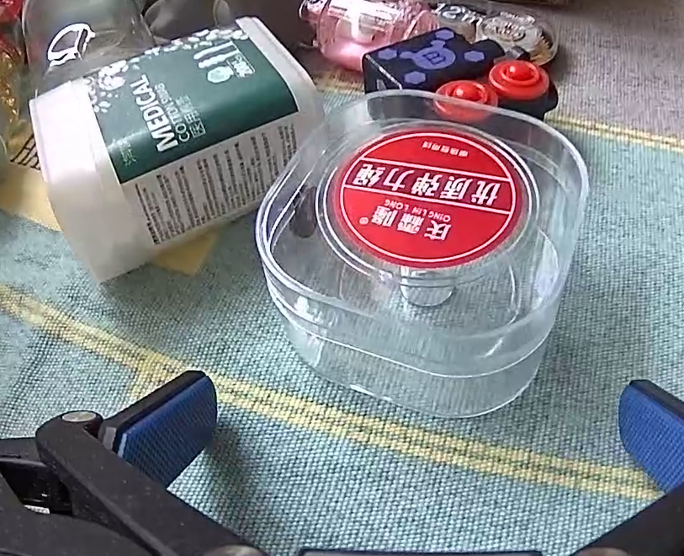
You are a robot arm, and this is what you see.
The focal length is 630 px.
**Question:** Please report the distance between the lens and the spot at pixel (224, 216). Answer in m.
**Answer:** about 0.187 m

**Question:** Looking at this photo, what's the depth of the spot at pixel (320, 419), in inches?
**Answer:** about 6.2 in

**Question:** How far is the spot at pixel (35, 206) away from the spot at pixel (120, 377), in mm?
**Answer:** about 87 mm

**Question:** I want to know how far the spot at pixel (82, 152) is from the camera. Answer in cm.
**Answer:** about 16.2 cm

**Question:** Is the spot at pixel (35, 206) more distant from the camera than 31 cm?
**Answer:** no

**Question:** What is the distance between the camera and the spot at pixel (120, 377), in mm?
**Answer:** about 170 mm

